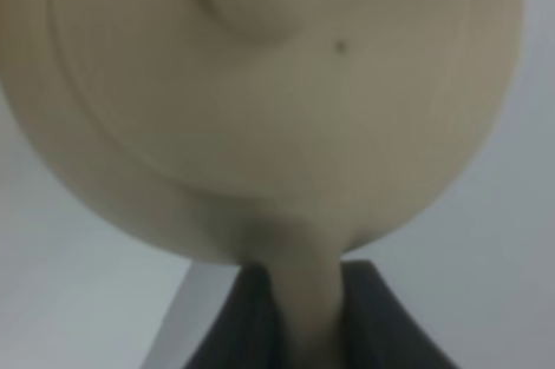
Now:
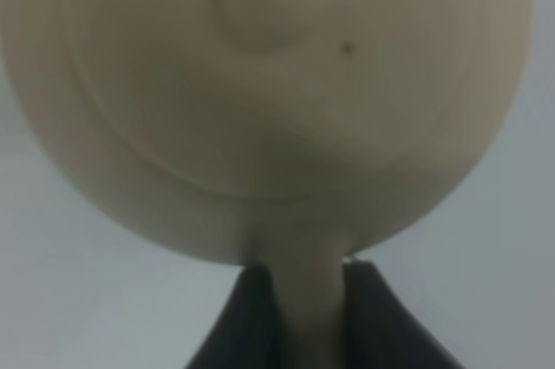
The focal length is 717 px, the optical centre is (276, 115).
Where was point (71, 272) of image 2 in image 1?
out of view
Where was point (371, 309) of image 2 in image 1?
on the gripper
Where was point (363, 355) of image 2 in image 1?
on the gripper
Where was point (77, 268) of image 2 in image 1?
out of view
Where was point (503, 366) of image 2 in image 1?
out of view
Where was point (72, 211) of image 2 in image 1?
out of view
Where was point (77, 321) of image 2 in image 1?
out of view
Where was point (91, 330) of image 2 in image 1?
out of view
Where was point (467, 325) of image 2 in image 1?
out of view
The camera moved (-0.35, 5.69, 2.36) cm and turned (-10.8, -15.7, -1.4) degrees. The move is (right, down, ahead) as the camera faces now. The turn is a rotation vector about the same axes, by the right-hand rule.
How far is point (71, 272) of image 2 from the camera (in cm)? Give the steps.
Same point in image 1: out of view, so can't triangulate
Depth by eye ≈ 28.9 cm
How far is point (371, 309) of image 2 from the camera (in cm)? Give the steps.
Same point in image 1: it moves with the camera, so can't triangulate
Depth by eye ≈ 9.8 cm
